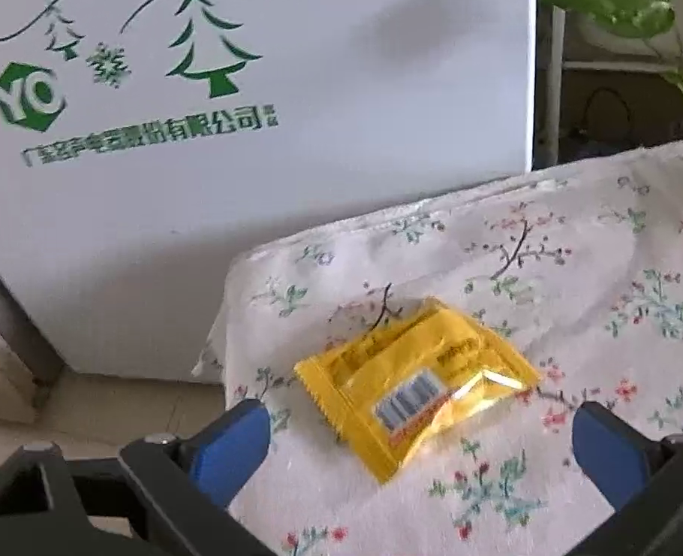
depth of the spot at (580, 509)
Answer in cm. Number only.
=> 17.9
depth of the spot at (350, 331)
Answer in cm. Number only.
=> 26.8
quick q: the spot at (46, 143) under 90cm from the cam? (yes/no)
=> Yes.
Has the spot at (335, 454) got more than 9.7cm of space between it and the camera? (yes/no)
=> Yes.
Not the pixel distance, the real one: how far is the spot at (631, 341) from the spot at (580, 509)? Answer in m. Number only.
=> 0.086
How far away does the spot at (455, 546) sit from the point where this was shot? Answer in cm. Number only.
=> 18.1
